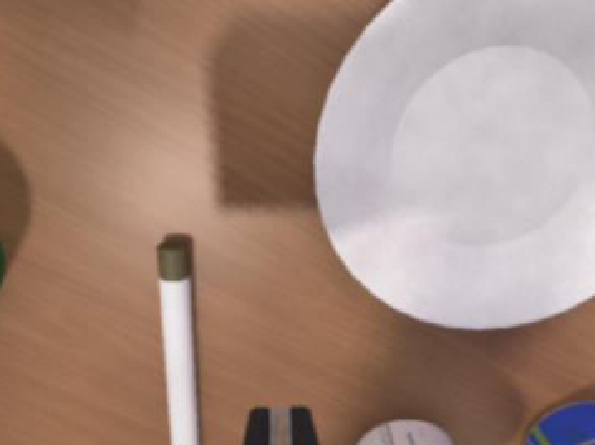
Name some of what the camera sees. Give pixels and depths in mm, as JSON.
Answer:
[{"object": "plate", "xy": [512, 133], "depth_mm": 206}, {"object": "marker", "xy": [179, 359], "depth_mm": 223}]

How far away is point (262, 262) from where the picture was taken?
22.4 centimetres

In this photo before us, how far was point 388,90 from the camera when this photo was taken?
0.19 m

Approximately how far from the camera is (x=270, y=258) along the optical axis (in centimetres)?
22.3

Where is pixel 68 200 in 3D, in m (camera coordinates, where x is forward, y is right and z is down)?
(0.212, -0.097, -0.009)

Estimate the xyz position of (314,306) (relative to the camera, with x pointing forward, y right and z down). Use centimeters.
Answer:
(23.1, 0.7, 3.9)

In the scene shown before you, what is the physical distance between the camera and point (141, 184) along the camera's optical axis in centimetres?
21.1

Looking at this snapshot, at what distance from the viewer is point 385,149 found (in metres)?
0.20

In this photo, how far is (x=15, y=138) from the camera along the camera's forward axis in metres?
0.20

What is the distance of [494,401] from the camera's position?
25.1 centimetres

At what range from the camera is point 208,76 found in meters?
0.20
